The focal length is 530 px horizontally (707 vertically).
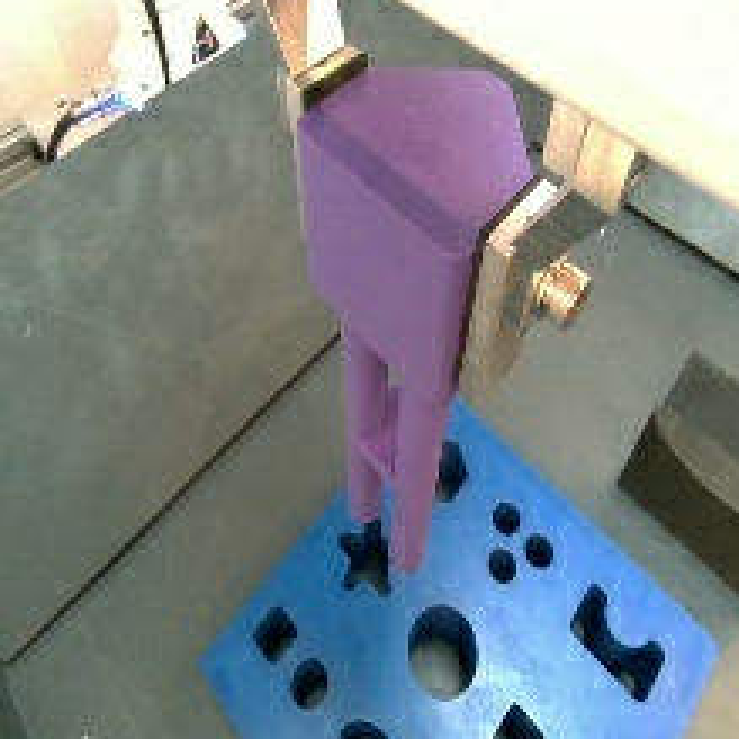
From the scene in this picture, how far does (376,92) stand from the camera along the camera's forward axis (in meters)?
0.147

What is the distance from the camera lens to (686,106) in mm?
65

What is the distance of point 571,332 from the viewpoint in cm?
49.9

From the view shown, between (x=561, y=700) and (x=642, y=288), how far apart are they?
13.31 inches

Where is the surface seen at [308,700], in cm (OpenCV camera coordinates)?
(-4.0, 16.5, 34.4)

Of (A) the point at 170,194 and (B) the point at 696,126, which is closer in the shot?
(B) the point at 696,126

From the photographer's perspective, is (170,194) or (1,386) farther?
(170,194)

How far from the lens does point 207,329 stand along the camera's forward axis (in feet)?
1.395

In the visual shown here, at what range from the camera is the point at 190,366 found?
42.1 centimetres

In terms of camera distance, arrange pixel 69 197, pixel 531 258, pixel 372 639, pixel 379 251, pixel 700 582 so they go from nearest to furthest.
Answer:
pixel 531 258 → pixel 379 251 → pixel 372 639 → pixel 69 197 → pixel 700 582

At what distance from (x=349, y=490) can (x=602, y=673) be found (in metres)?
0.190

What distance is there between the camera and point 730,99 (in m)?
0.062

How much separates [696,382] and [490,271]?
0.399 metres

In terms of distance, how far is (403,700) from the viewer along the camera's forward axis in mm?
308

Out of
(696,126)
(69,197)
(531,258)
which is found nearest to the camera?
(696,126)

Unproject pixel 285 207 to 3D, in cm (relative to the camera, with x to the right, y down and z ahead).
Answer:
(-7.2, -10.3, 45.3)

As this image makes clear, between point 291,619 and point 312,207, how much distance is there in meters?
0.242

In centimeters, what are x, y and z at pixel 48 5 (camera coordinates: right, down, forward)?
(-41.5, -35.4, 68.9)

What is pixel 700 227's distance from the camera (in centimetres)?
54.5

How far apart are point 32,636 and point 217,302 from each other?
23.1 centimetres

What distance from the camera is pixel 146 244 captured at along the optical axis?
0.391m

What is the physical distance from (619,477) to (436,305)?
1.148 ft

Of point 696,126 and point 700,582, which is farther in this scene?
point 700,582
